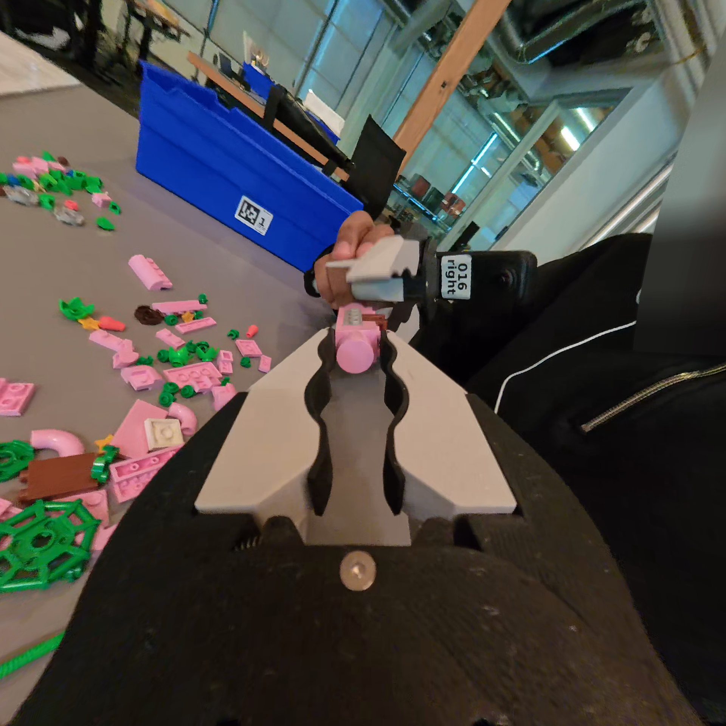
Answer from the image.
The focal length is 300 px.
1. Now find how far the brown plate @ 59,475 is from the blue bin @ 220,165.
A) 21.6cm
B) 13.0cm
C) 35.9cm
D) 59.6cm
C) 35.9cm
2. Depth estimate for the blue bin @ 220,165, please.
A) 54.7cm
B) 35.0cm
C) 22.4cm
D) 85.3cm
B) 35.0cm
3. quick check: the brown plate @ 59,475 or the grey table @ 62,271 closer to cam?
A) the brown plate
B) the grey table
A) the brown plate
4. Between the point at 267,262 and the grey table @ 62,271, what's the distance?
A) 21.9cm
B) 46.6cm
A) 21.9cm
